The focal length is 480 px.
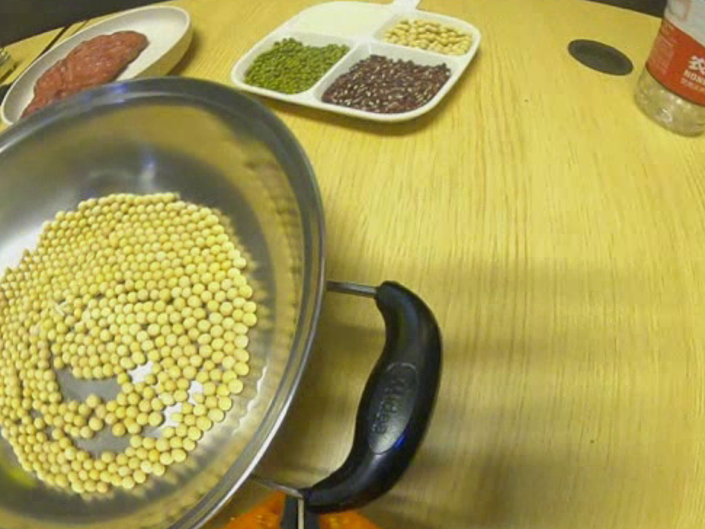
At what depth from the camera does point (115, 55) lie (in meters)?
0.360

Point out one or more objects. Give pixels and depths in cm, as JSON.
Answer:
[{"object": "bench", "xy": [603, 321], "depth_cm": 19.1}, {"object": "pot", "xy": [87, 329], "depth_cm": 20.7}]

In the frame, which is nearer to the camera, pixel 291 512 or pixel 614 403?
pixel 291 512

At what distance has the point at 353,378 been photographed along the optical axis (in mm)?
191

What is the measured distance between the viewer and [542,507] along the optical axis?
150mm

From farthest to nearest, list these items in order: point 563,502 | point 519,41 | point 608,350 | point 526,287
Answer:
point 519,41 → point 526,287 → point 608,350 → point 563,502

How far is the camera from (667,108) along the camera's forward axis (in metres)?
0.241

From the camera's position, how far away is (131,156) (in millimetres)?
239

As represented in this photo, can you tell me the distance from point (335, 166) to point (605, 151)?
0.543 feet

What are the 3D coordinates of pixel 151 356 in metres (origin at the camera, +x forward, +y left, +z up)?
(0.198, 0.093, -0.048)

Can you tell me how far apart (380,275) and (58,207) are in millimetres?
197

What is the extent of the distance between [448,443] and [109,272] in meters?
0.191

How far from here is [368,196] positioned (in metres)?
0.245

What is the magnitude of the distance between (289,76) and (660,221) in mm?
257

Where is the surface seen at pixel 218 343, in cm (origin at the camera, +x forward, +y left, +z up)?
(19.8, 5.9, -4.0)

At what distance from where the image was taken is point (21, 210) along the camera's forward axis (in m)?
0.233

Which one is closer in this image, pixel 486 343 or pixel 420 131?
pixel 486 343

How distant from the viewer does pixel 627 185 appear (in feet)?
0.761
